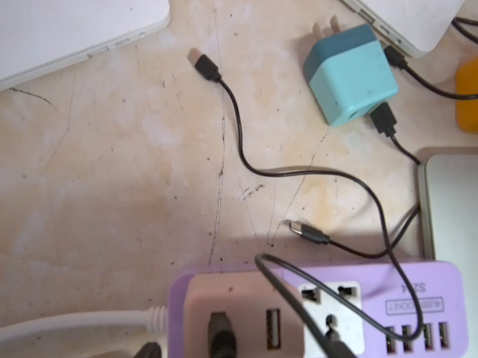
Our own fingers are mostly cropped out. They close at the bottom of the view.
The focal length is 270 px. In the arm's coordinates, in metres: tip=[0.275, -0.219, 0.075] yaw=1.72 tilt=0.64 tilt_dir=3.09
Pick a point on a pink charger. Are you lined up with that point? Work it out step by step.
Pink charger: pixel (243, 329)
Spot straight below the gripper: (241, 357)
Offset right in the picture ≈ -0.001 m
Offset up in the picture ≈ 0.011 m
Picture right, in the arm's axes = (cos(yaw), sin(yaw)) = (cos(1.72), sin(1.72)) = (-0.149, 0.989)
Picture up, in the arm's axes = (-sin(yaw), cos(yaw)) = (-0.989, -0.149)
Move = offset right × picture right + offset up × picture up = -0.001 × (-0.149, 0.989) + 0.011 × (-0.989, -0.149) = (-0.011, -0.003) m
Target = tip + move = (0.275, -0.219) + (-0.011, -0.003) = (0.264, -0.222) m
Length of the move = √((-0.011)² + (-0.003)²) = 0.011 m
Lined up (within 0.02 m)? 0.011 < 0.02, so yes
